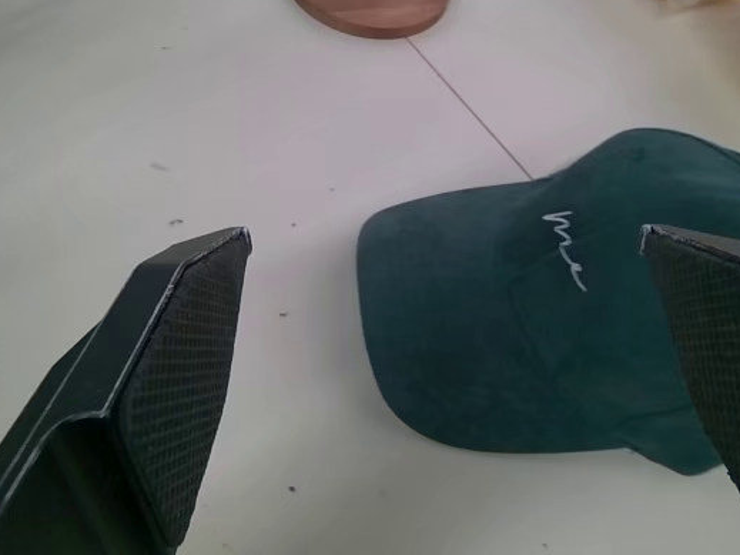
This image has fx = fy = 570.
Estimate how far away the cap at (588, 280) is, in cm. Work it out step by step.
True size ≈ 15.8 cm
Edge pixels: (569, 452), (605, 143)
Size in pixels = √((605 - 569)² + (452 - 143)²) = 311 px
Distance from the camera = focal length · true size / size in pixels = 570 · 15.8 / 311 = 29.0 cm
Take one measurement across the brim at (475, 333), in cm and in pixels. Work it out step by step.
True size ≈ 14.3 cm
Edge pixels: (437, 196), (508, 452)
Size in pixels = √((508 - 437)² + (452 - 196)²) = 266 px
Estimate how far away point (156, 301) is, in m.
0.071
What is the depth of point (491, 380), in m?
0.275
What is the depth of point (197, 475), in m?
0.076
